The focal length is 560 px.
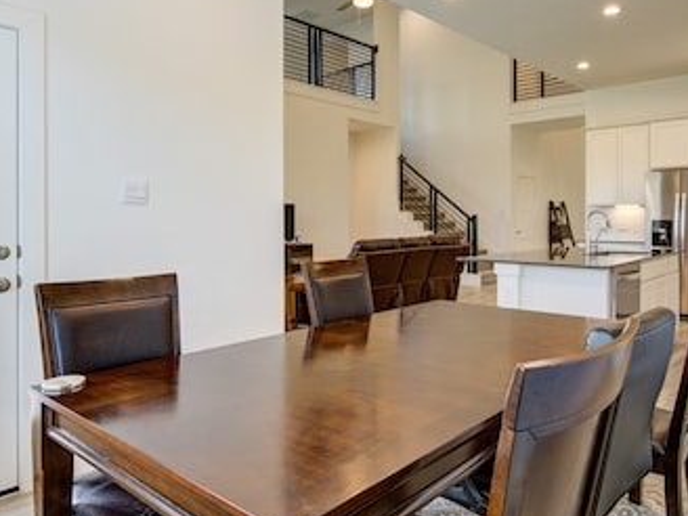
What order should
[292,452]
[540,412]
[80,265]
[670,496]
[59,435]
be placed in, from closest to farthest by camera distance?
[540,412]
[292,452]
[59,435]
[670,496]
[80,265]

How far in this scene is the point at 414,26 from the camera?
36.0 ft

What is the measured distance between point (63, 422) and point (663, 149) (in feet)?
23.6

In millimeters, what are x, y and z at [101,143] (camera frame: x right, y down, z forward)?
(-1151, -554, 2688)

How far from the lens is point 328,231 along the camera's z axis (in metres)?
7.59

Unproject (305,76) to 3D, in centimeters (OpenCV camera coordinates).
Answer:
(-51, -248, 749)

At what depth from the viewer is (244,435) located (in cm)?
115

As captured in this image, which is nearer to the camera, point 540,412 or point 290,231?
point 540,412

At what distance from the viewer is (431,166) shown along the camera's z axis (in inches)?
427

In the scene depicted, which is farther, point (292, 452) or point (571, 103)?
point (571, 103)

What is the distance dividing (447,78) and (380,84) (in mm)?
2678

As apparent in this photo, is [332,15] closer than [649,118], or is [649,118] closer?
[649,118]

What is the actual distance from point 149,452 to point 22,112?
6.47ft

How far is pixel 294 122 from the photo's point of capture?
6966mm

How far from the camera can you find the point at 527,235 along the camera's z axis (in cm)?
996

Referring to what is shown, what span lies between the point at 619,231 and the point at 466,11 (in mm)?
4006

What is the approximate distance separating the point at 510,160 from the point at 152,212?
7802 millimetres

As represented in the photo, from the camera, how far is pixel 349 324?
2.27m

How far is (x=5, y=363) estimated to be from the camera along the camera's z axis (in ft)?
8.14

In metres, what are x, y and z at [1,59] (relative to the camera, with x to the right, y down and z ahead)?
(-1.45, -0.85, 2.37)

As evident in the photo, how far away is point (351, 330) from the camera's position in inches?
84.8

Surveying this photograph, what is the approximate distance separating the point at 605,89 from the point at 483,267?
11.3 ft

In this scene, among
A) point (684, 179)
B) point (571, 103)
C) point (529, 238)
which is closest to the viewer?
point (684, 179)
